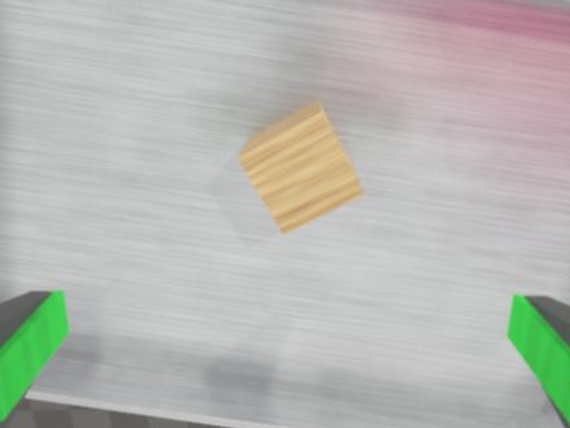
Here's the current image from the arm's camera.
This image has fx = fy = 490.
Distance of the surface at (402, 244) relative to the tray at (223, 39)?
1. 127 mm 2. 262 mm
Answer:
1.
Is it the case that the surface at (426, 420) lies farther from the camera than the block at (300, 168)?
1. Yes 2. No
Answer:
1.
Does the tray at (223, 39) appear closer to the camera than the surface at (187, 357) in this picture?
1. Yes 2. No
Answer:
1.
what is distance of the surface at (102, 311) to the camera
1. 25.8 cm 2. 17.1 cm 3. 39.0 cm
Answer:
1.
